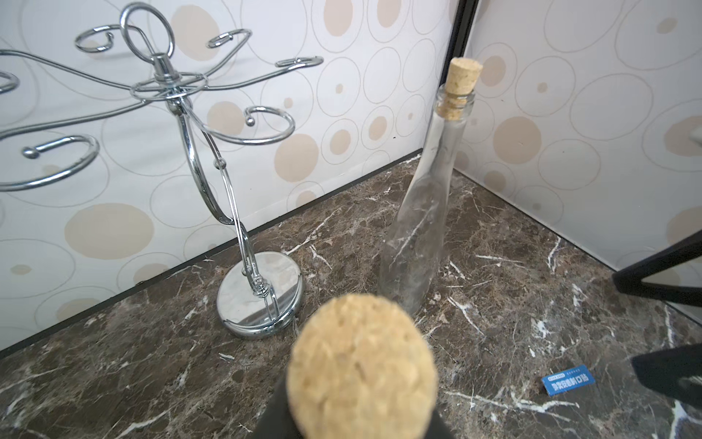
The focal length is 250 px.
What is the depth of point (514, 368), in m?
0.352
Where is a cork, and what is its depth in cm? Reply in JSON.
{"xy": [464, 67], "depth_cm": 16.8}
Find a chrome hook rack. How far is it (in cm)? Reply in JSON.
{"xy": [257, 302], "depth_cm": 39.5}
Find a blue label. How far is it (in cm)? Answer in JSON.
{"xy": [576, 377], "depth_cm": 34.2}
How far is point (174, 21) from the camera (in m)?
0.306
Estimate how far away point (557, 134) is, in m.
0.505
